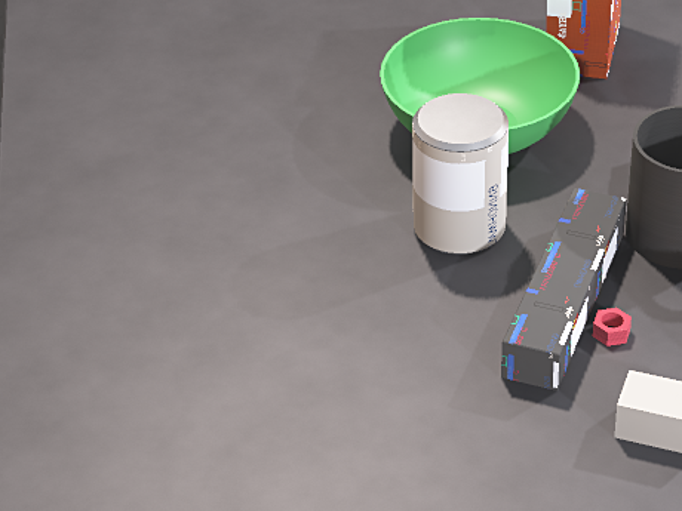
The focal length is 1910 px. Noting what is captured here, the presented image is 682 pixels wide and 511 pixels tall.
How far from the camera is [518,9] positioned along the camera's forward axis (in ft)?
5.835

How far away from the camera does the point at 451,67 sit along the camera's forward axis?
1.670m

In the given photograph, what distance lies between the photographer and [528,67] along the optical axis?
165.7cm

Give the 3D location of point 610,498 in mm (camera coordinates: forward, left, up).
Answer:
(1309, -184, -167)

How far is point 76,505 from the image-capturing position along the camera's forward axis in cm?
132.0

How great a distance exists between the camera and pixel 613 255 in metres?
1.496

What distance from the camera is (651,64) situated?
5.589ft

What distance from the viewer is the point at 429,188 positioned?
1.475m

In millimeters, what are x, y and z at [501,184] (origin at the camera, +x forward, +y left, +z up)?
(1482, -125, 55)

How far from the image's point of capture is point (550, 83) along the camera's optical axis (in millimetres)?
1638

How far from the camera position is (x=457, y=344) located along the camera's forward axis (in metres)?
1.432
